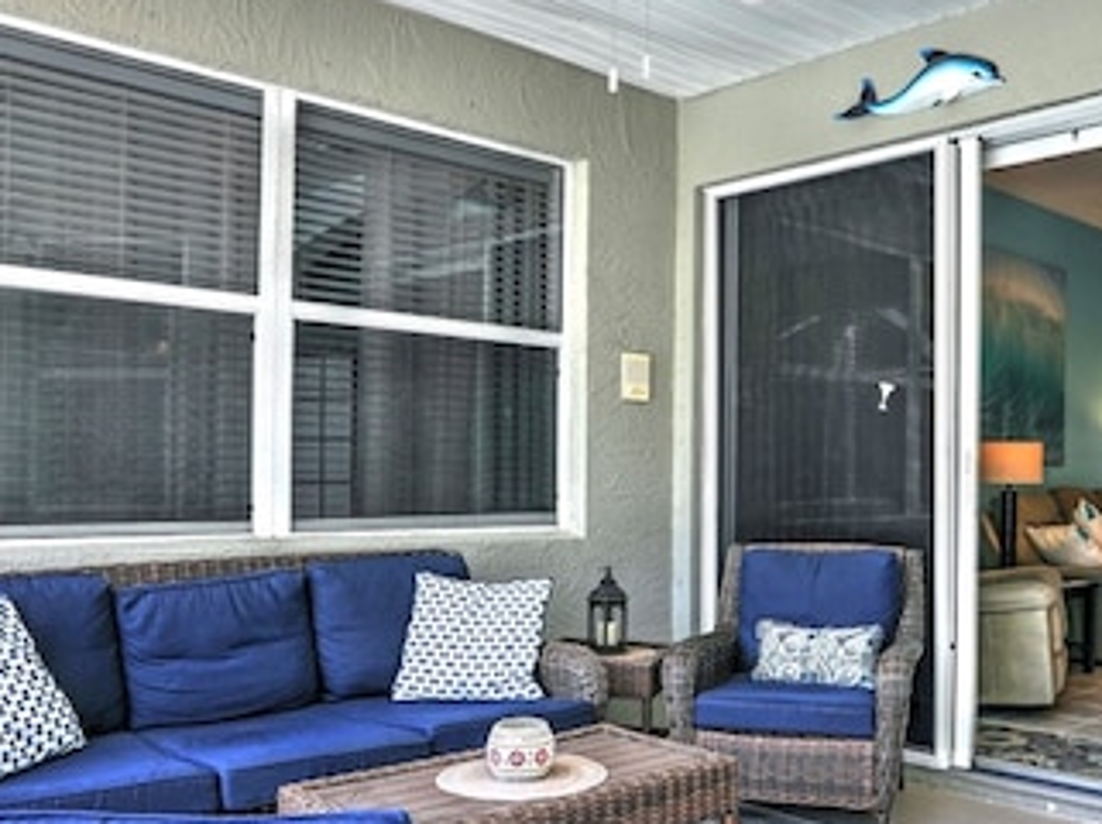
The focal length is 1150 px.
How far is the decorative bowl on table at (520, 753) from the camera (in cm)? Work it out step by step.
Edge pixels: (484, 750), (556, 750)
Actual size ≈ 16.1 cm
Size in pixels = 556 − 484 = 72 px
Depth = focal length × actual size / size in pixels = 1150 × 16.1 / 72 = 257.2 cm
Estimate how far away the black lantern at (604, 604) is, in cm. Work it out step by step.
Edge pixels: (607, 566), (607, 652)
Actual size ≈ 31.8 cm
Size in pixels = 652 − 566 = 86 px
Depth = focal length × actual size / size in pixels = 1150 × 31.8 / 86 = 425.2 cm
